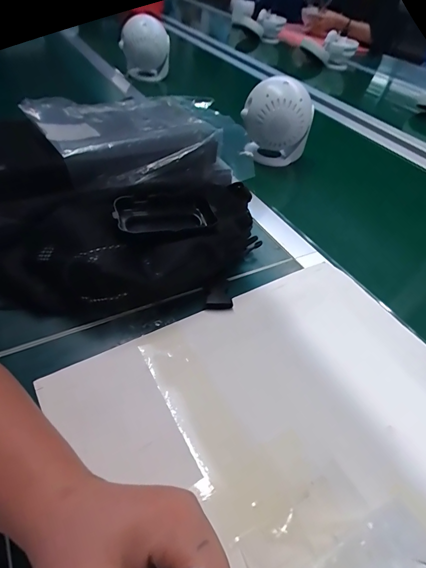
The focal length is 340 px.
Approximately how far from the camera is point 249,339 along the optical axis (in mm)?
342

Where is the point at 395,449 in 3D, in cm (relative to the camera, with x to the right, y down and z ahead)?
(15.0, 13.6, 28.1)

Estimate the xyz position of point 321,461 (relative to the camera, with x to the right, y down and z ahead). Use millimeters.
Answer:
(86, 141, 272)

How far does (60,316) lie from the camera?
0.32m

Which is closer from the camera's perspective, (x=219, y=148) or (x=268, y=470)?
(x=268, y=470)

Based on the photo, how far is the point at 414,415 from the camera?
30.5cm

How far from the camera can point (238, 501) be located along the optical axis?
240mm

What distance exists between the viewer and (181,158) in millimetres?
418

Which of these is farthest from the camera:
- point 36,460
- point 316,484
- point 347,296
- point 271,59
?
point 271,59

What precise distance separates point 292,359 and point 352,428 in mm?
77

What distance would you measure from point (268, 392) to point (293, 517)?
0.10 m

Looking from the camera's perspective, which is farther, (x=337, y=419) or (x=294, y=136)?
(x=294, y=136)

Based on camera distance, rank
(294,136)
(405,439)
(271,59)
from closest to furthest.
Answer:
(405,439)
(294,136)
(271,59)

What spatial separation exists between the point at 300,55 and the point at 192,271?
62.96 inches

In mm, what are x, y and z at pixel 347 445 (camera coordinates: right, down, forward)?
(111, 133, 283)

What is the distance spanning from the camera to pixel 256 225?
1.448ft

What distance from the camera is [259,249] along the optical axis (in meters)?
0.43

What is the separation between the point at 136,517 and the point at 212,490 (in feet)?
0.35

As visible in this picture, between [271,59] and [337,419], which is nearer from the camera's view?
[337,419]

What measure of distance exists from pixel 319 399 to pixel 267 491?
95 millimetres

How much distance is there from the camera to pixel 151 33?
31.53 inches

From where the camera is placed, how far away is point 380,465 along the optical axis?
10.68 inches

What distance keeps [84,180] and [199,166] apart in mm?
144
